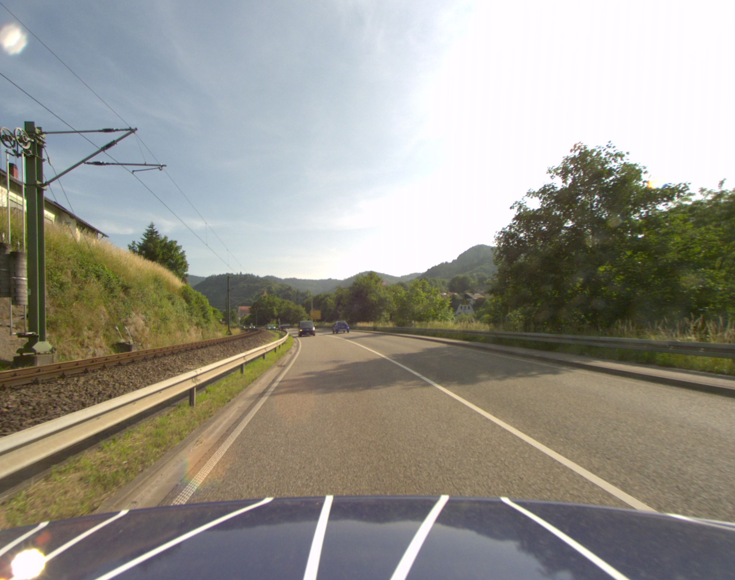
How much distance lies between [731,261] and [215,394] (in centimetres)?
3357

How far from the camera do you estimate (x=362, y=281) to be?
58951 mm

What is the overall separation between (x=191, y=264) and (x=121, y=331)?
118ft

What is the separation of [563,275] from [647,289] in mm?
2769

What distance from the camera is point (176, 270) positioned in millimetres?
46888

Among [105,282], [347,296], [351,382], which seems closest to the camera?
[351,382]

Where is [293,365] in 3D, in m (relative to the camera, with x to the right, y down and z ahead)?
(-3.11, 3.11, 13.52)

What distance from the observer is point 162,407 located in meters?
4.48

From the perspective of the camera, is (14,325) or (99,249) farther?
(99,249)

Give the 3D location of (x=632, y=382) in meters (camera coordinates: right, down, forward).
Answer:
(5.62, 2.04, 7.85)

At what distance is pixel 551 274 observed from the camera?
15.9 metres

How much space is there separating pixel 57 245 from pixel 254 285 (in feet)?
102

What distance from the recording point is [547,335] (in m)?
14.0

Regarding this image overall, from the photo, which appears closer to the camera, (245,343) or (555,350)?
(555,350)

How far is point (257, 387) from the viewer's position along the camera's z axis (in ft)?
28.3

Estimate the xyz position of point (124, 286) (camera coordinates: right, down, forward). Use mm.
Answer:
(-12893, -200, 16799)

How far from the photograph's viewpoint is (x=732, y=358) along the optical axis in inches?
309

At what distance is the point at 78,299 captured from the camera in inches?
509

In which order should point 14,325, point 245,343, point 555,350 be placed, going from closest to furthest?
point 14,325 → point 555,350 → point 245,343

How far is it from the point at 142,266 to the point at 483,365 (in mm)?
20864

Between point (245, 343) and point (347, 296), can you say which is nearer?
point (245, 343)

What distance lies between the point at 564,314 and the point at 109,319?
66.3 feet

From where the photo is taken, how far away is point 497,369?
10.2 m
